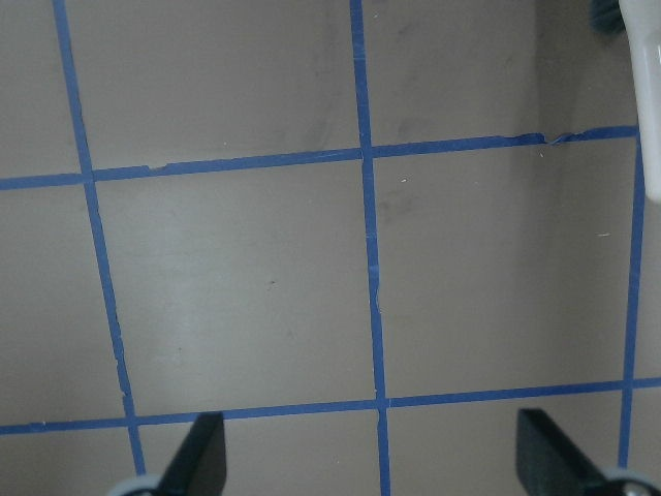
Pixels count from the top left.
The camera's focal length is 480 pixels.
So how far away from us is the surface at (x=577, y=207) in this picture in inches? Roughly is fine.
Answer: 17
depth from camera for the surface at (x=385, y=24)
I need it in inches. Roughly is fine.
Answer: 15
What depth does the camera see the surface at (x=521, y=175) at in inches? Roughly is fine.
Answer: 16
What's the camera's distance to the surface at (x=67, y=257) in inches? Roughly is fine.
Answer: 17
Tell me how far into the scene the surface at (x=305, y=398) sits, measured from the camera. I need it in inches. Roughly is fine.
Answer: 18
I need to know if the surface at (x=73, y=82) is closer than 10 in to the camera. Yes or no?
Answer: no
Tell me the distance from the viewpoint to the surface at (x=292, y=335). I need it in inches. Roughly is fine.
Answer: 18
